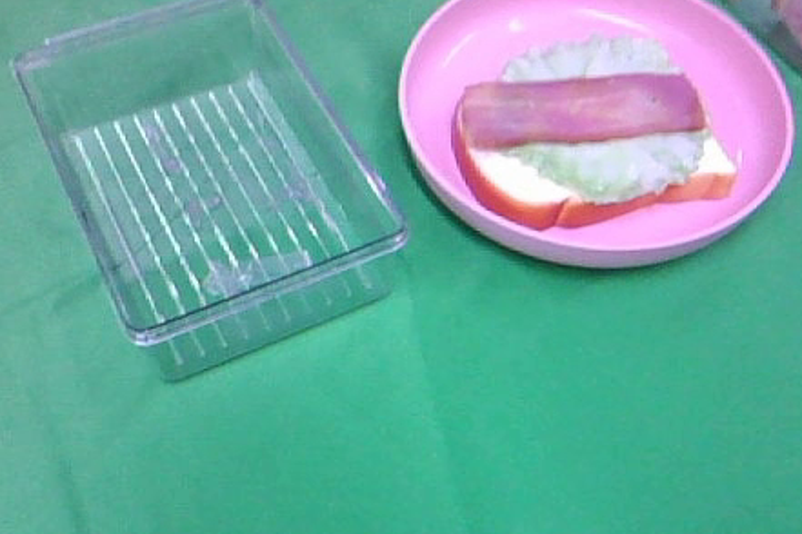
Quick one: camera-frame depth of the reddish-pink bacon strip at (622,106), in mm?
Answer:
I'd estimate 479 mm.
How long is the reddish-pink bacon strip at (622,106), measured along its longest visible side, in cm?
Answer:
12.7 cm or so.
